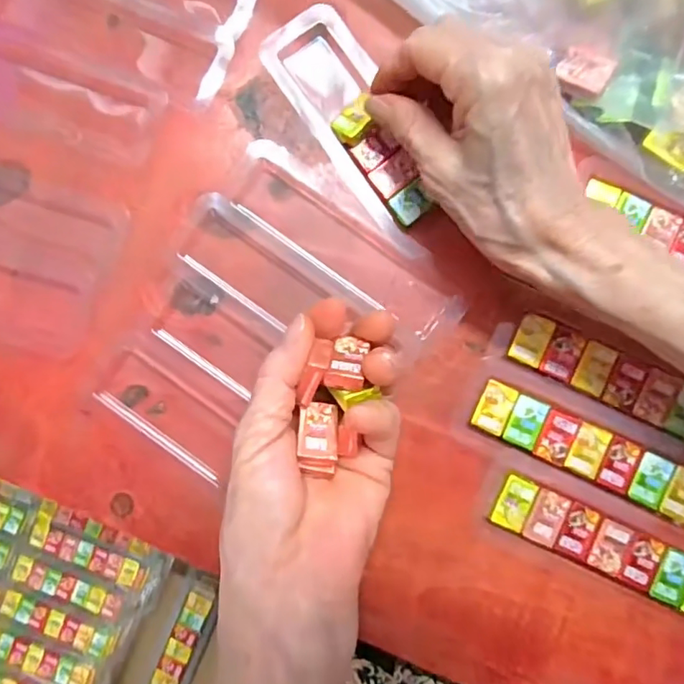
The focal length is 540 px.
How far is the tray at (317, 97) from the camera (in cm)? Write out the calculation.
Endpoints: (272, 33), (423, 253)
Physical size ≈ 13.9 cm
Apparent size = √((423 − 272)² + (253 − 33)²) = 267 px
Distance = focal length × physical size / apparent size = 540 × 13.9 / 267 = 28.1 cm
